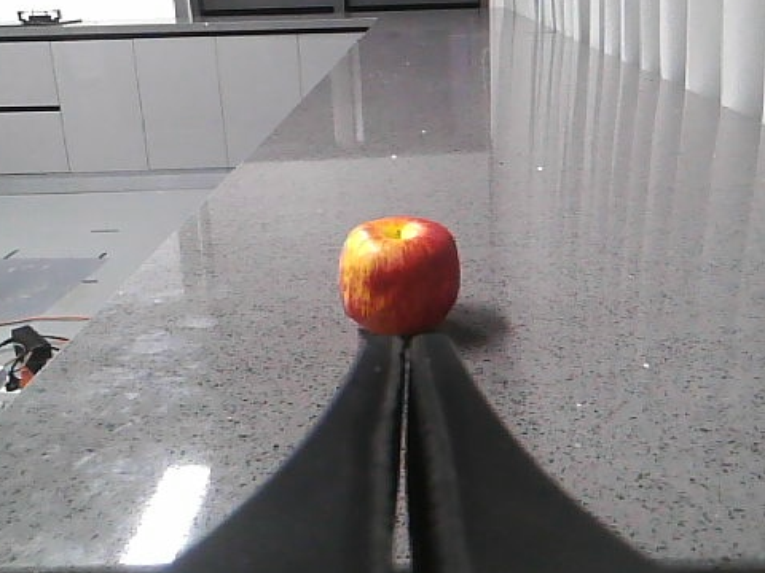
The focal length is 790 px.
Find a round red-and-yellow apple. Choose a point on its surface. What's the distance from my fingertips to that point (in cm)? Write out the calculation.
Where the fingertips would meet: pixel (408, 392), depth ≈ 12.0 cm
Round red-and-yellow apple: pixel (400, 260), depth ≈ 43.4 cm
Forward = object depth - fingertip depth = 43.4 - 12.0 = 31.4 cm
Right of the fingertips ≈ -0.4 cm
Down from the fingertips ≈ 0.5 cm
Distance = √(forward² + right² + down²) = √(31.4² + (-0.4)² + 0.5²) = 31.4 cm
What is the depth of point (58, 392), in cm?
42.0
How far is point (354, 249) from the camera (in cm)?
44.8
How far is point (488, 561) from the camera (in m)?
0.064
